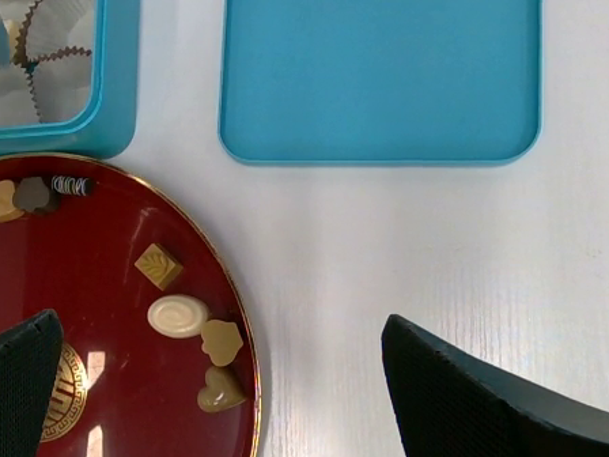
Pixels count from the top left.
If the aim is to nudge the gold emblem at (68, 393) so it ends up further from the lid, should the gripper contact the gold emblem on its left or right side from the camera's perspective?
Right
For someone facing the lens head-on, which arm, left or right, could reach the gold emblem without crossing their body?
Right
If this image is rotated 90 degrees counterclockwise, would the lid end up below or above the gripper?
Above
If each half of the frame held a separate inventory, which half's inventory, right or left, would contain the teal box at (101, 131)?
Left
